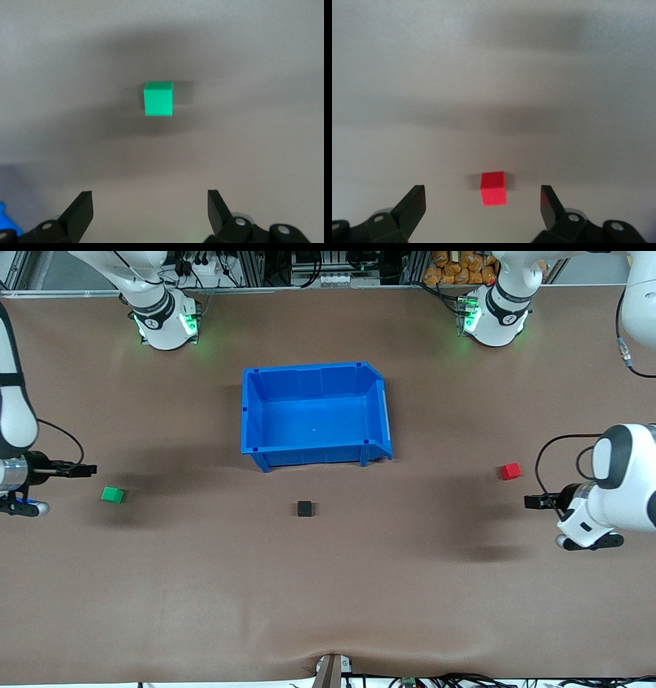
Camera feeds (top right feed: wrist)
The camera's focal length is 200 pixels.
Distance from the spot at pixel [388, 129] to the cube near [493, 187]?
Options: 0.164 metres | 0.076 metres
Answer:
0.164 metres
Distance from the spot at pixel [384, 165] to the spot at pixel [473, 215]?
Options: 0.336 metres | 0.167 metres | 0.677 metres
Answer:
0.167 metres
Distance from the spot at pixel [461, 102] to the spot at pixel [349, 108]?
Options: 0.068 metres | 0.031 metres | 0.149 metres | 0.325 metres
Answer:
0.149 metres
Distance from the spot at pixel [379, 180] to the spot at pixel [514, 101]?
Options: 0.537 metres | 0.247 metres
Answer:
0.247 metres
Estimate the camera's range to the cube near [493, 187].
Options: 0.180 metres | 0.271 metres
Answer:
0.271 metres
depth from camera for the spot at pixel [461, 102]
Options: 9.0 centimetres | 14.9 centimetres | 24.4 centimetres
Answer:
24.4 centimetres
